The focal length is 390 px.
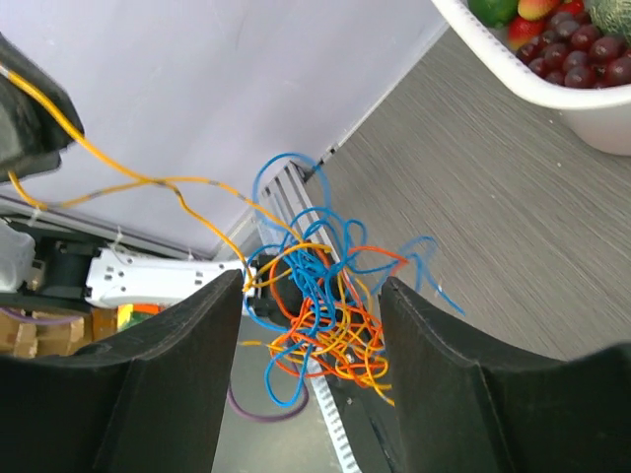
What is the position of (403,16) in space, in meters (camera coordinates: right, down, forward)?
(0.139, -0.354, 0.616)

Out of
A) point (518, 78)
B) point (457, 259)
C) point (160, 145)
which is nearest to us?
point (518, 78)

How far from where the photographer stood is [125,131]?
604 millimetres

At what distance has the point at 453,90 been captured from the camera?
0.537 metres

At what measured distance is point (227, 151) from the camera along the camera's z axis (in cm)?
69.0

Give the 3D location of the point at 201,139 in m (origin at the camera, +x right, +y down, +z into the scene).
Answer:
(-0.197, -0.165, 0.658)

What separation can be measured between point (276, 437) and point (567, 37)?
1.955 ft

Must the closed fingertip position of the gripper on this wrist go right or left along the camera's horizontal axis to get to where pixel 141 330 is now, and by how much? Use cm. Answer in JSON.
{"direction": "left", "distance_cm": 3.8}

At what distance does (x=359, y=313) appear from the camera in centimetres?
52.4

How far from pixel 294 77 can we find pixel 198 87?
15.4 centimetres

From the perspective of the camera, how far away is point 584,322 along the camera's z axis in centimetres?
35.3

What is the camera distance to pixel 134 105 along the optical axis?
1.909 ft

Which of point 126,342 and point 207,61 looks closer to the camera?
point 126,342

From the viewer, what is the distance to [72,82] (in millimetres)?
530

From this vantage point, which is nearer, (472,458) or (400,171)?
(472,458)

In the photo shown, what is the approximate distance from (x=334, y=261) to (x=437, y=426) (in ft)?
1.656

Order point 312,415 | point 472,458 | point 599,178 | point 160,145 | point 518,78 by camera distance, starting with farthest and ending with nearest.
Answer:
point 160,145, point 312,415, point 599,178, point 518,78, point 472,458

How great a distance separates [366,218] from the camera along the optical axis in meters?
0.577

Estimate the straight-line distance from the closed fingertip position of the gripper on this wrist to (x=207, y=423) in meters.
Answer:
0.062

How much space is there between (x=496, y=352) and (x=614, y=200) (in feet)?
1.267

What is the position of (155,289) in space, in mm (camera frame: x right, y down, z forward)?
(-186, 61, 443)

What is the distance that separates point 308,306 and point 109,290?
22.7cm

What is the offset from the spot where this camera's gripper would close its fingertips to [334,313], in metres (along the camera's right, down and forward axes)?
(0.026, 0.084, 0.359)

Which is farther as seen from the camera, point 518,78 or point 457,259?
point 457,259

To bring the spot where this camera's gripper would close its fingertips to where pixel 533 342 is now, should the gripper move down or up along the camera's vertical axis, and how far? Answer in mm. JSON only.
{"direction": "down", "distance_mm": 87}

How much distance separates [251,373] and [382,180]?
0.380 m

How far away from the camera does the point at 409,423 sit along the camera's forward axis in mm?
102
